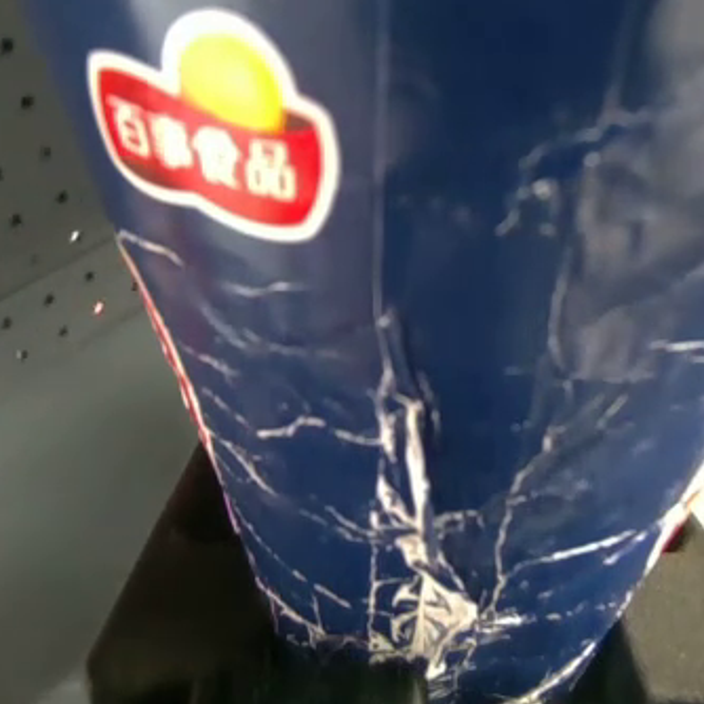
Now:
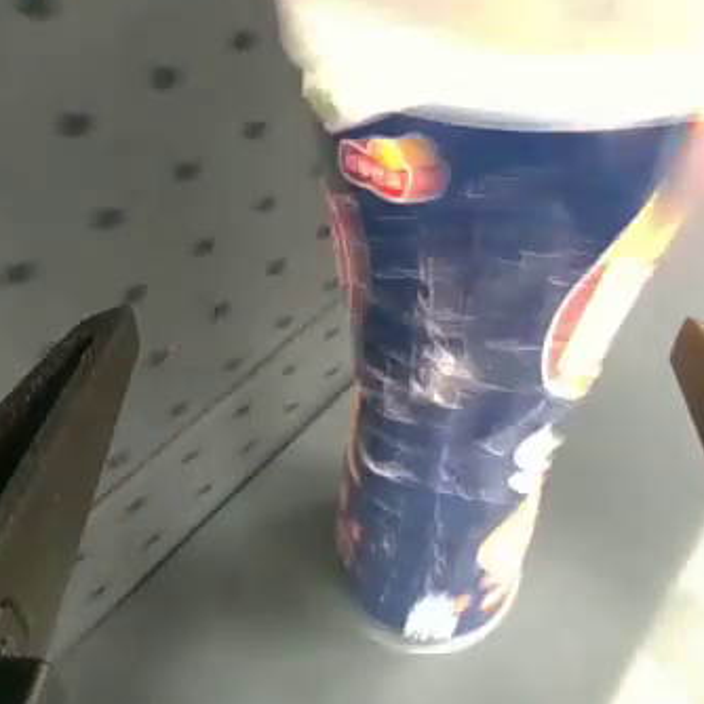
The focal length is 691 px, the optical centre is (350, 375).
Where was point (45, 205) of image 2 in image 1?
[43, 69]
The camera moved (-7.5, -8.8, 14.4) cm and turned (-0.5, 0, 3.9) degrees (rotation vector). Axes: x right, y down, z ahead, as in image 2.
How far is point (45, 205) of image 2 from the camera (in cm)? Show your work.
Same point in image 1: (43, 69)
Lens distortion: small
With the camera's turn undone = (43, 69) rotated by (0.5, 0, -3.9) degrees = (21, 83)
Disparity in y = 83 − 205 = -122 px
Pixels from centre = 83 − 375 = -292 px
Depth = (focal length × move down − pixels from centre × move ahead) ÷ disparity = (691 × (-8.8) − (-292) × 14.4) ÷ (-122) = (-6080.8 − (-4204.8)) ÷ (-122) = -1876 ÷ (-122) = 15.4 cm
